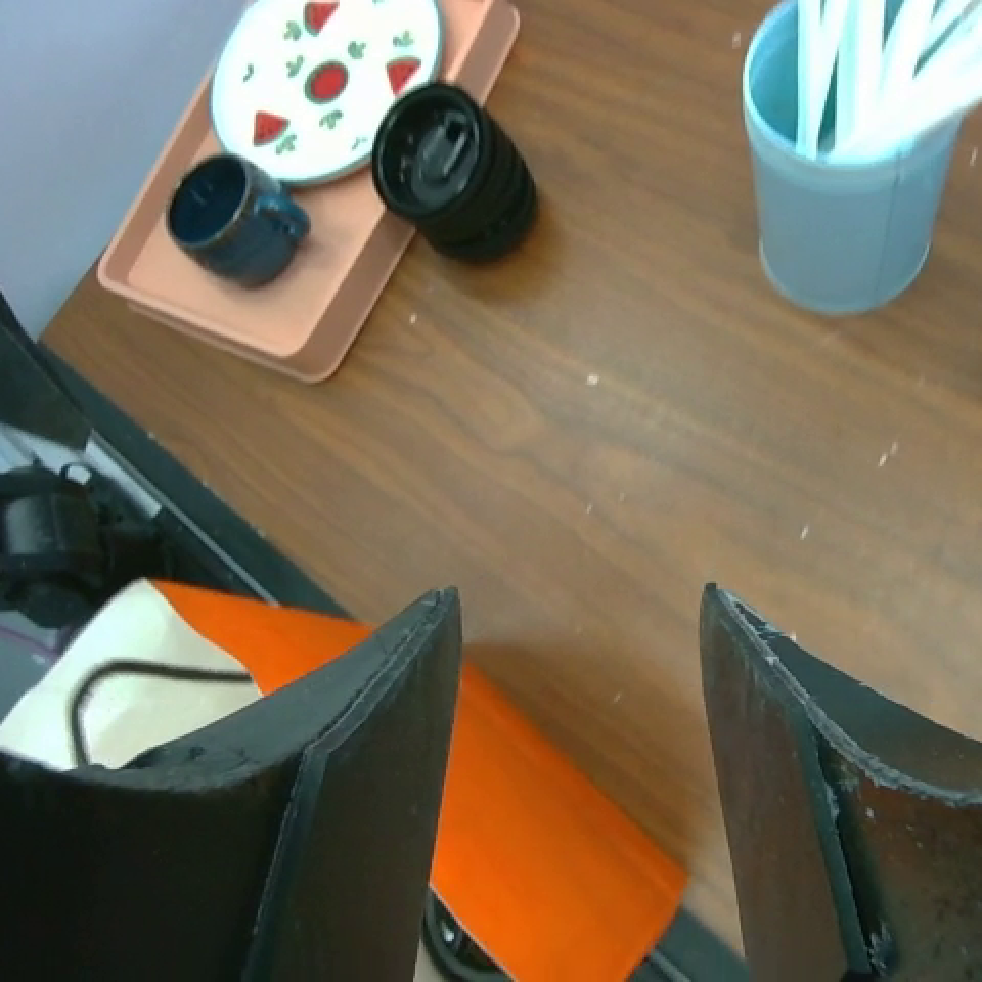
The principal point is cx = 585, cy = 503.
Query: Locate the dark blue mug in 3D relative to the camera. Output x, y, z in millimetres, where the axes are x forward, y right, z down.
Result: (586, -259, -214)
